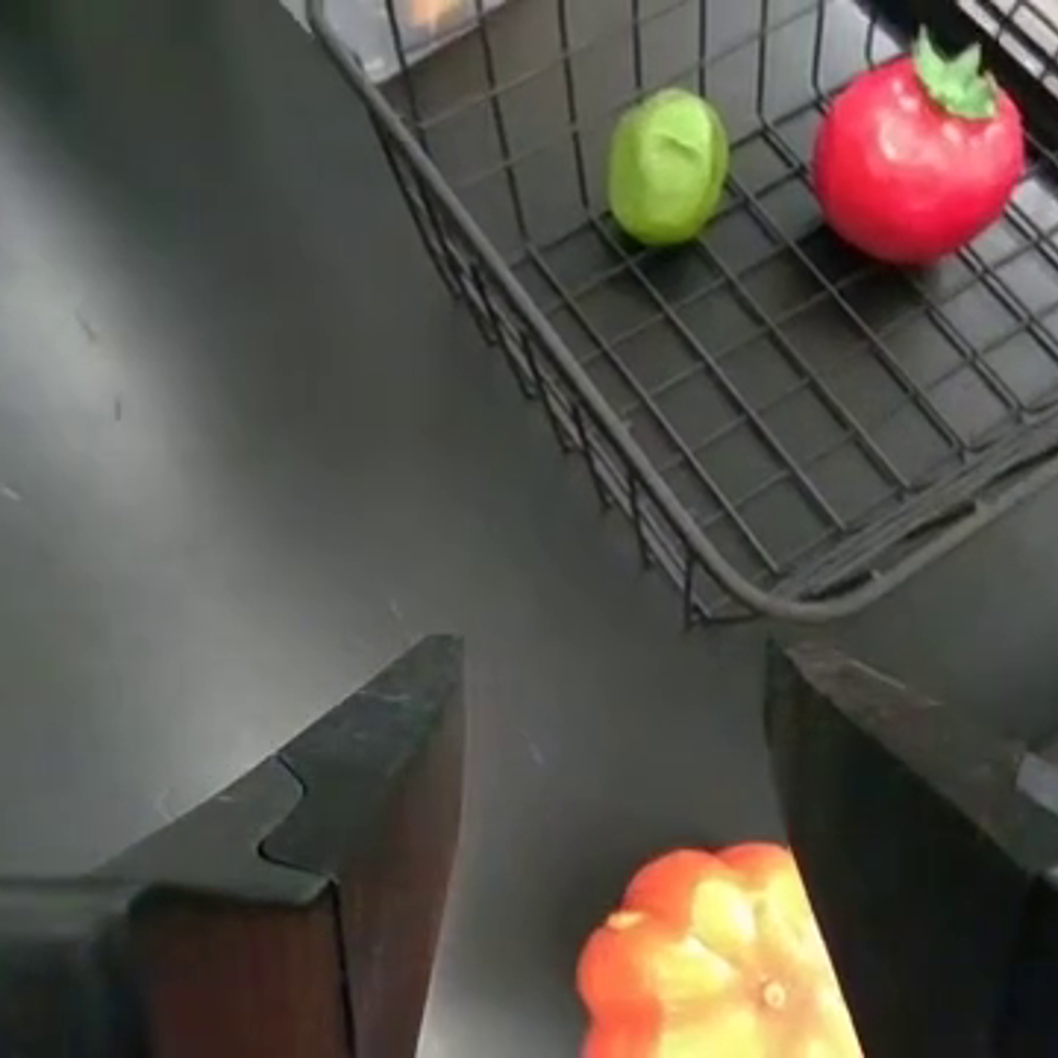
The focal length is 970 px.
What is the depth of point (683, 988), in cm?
22.4
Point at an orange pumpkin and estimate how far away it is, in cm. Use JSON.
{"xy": [706, 971], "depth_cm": 22.7}
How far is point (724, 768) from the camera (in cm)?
30.6
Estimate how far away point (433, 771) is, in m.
0.09
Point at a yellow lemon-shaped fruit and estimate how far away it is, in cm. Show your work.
Location: (665, 142)
Edges: (668, 89), (668, 242)
Size in pixels = 242 - 89 = 153 px
Physical size: about 5.1 cm
Distance = focal length * physical size / size in pixels = 970 * 5.1 / 153 = 32.3 cm
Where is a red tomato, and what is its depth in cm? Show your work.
Location: (921, 163)
Edges: (859, 76), (973, 237)
Size in pixels = sqrt((973 - 859)^2 + (237 - 76)^2) = 197 px
Physical size: about 6.7 cm
Distance = focal length * physical size / size in pixels = 970 * 6.7 / 197 = 33.0 cm
